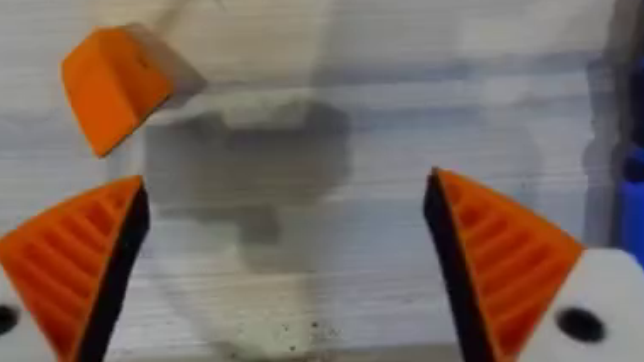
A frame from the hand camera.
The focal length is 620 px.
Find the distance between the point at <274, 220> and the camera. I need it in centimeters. Somewhere near 31.3 cm.
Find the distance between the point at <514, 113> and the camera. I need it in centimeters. Somewhere near 31.1 cm.
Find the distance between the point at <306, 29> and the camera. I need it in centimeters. Somewhere near 28.9 cm.
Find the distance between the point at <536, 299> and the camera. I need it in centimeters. Somewhere near 13.7 cm.
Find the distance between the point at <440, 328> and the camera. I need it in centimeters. Somewhere near 34.0 cm.
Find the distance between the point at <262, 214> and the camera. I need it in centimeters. Somewhere near 31.2 cm.
